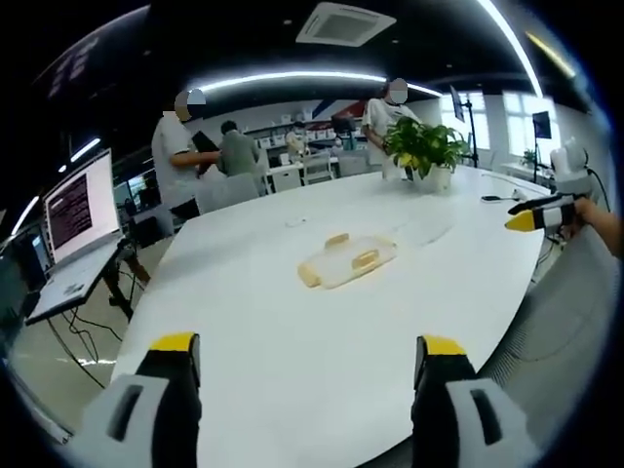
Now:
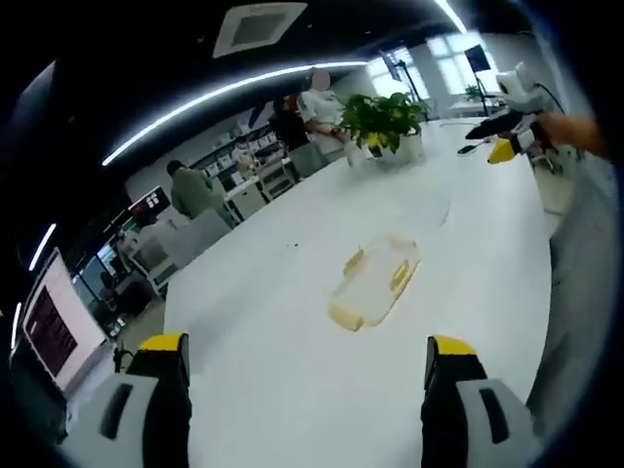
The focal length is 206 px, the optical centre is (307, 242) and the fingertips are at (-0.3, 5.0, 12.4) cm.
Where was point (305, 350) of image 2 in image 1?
[266, 289]
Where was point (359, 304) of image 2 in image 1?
[322, 269]
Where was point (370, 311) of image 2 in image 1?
[329, 277]
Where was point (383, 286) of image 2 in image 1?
[348, 261]
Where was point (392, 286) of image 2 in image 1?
[355, 264]
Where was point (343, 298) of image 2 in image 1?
[313, 262]
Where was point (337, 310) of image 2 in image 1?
[303, 268]
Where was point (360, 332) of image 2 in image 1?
[314, 290]
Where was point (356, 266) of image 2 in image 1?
[337, 245]
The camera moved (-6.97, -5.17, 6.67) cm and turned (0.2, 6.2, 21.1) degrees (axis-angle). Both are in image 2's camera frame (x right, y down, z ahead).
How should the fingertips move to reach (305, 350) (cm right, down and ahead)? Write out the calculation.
Same point in image 1: (266, 289)
Lens distortion: too large to triangulate
Depth by eye ≈ 28.1 cm
Right of the camera ≈ -0.3 cm
Down from the camera ≈ 16.4 cm
From the fingertips = (right, down, depth) − fingertips = (-0.3, 16.4, 28.1) − (-0.3, 5.0, 12.4) = (0.0, 11.4, 15.7) cm
Between the fingers? no
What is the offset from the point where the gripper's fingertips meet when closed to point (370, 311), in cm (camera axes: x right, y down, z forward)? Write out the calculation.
Same point in image 1: (329, 277)
Lens distortion: too large to triangulate
Depth by eye ≈ 28.7 cm
Right of the camera ≈ 9.5 cm
Down from the camera ≈ 10.4 cm
From the fingertips = (right, down, depth) − fingertips = (9.5, 10.4, 28.7) − (-0.3, 5.0, 12.4) = (9.8, 5.4, 16.3) cm
Between the fingers? no
